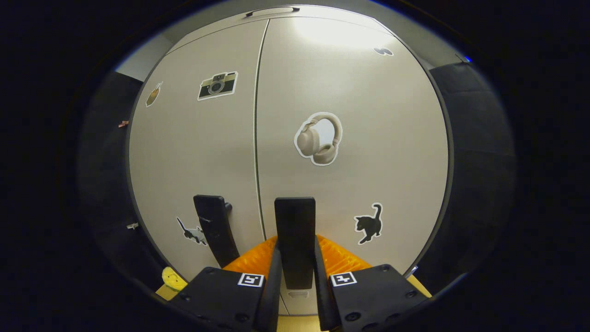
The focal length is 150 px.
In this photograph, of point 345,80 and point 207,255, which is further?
point 207,255

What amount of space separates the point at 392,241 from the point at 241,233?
18.0 cm

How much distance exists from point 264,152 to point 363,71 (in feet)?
0.478

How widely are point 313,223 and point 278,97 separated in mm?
125

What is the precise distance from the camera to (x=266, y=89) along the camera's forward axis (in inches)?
4.69

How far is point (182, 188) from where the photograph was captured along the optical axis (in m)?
0.131

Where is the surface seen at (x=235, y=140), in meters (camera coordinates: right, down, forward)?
(-0.056, -0.030, 0.125)

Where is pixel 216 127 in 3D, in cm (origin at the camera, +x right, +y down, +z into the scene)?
(-7.8, -4.7, 12.4)

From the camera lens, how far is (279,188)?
0.129 metres

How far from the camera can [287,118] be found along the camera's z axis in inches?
4.81

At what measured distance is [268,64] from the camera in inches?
4.54

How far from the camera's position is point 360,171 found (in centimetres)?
12.6

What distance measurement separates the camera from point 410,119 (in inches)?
4.61

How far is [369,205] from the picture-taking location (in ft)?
0.425

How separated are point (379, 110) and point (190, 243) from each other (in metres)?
0.298

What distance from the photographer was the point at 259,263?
80 mm

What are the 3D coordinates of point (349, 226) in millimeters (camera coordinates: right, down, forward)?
(54, 65, 132)

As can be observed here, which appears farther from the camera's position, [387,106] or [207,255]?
[207,255]

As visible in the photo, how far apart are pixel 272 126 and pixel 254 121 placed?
18 millimetres
